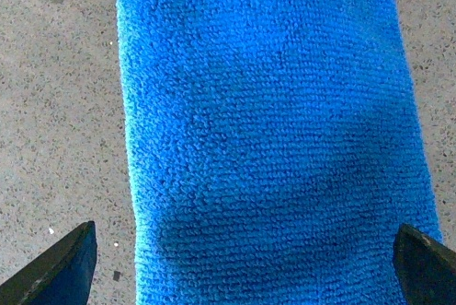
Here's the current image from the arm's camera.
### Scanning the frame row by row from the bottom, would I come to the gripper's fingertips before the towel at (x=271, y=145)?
Yes.

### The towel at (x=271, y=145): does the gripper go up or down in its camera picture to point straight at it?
As shown by the wrist cam, the gripper reaches the towel at (x=271, y=145) in aim by moving up.

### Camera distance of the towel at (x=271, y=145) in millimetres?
The camera is separated from the towel at (x=271, y=145) by 107 mm.

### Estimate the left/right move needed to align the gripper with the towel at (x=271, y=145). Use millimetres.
Lining my fingers up with the towel at (x=271, y=145) takes a sideways move of 10 mm to the right.

